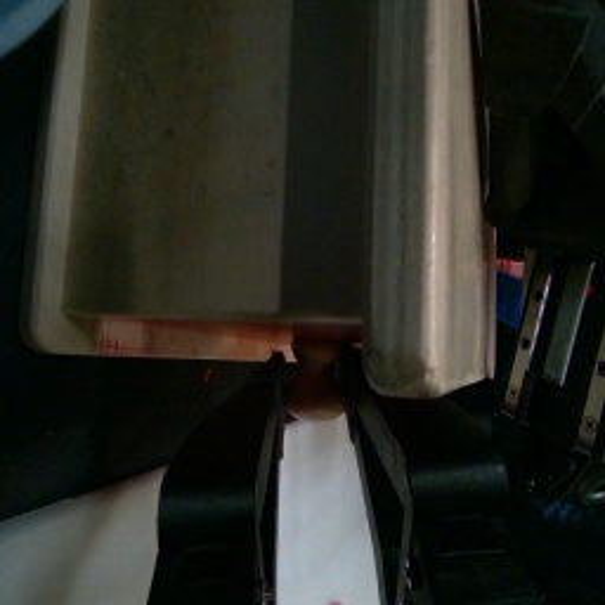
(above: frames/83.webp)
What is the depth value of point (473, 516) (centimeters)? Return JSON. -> {"value_cm": 7.2}
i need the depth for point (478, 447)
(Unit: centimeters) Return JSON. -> {"value_cm": 7.6}
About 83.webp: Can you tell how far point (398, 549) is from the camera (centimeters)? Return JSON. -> {"value_cm": 10.1}
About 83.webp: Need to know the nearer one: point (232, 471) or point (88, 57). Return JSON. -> {"value": "point (232, 471)"}
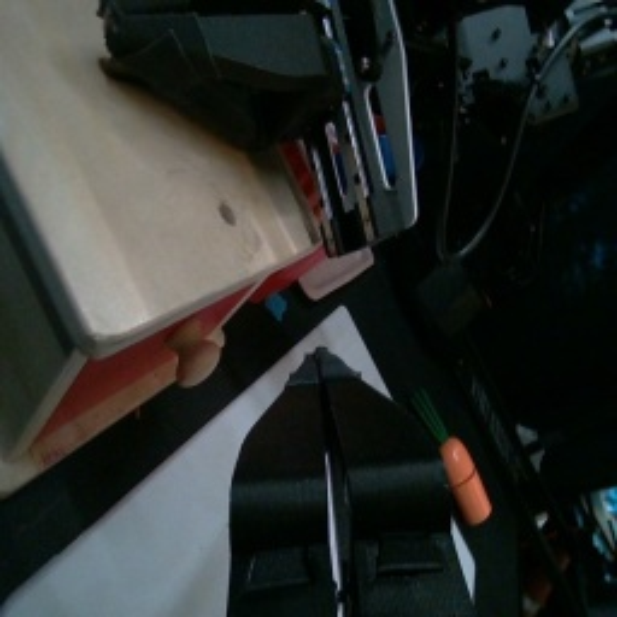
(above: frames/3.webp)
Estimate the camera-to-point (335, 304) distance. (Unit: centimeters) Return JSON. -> {"value_cm": 36.0}
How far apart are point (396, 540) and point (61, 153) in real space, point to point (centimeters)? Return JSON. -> {"value_cm": 10.9}
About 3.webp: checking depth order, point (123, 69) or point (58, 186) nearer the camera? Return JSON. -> {"value": "point (58, 186)"}
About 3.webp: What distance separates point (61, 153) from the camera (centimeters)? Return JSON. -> {"value_cm": 10.0}
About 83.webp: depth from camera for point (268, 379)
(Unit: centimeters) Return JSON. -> {"value_cm": 11.4}
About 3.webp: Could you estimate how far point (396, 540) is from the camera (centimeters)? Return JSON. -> {"value_cm": 7.2}
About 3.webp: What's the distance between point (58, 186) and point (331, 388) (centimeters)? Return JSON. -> {"value_cm": 8.4}
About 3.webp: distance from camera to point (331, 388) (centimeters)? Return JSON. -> {"value_cm": 11.2}
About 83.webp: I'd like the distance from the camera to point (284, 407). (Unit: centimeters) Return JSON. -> {"value_cm": 12.4}
